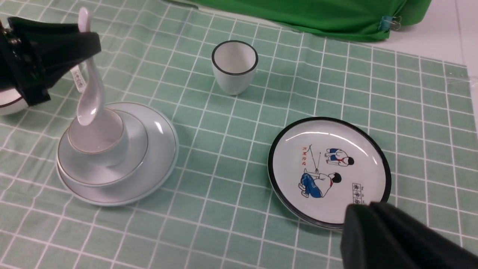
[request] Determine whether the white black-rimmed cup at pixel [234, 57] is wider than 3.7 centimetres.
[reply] yep
